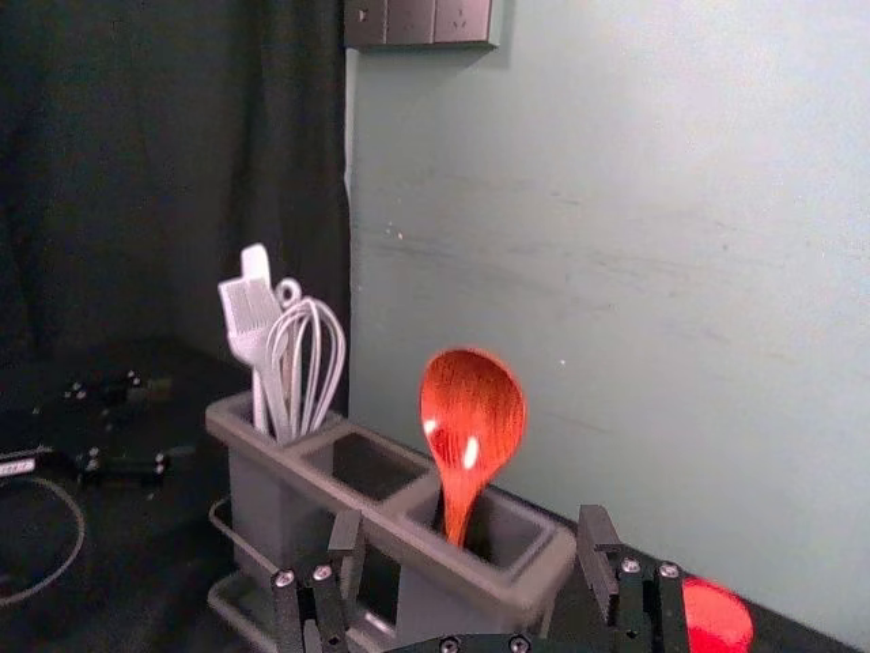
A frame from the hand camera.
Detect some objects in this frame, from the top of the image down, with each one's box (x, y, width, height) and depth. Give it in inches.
- white spatula: [241, 244, 30, 190]; 13.8 in
- white whisk: [266, 297, 81, 148]; 12.9 in
- red wooden spoon: [420, 348, 106, 199]; 11.0 in
- gray utensil holder: [207, 393, 369, 259]; 9.3 in
- red round object: [682, 578, 71, 75]; 8.1 in

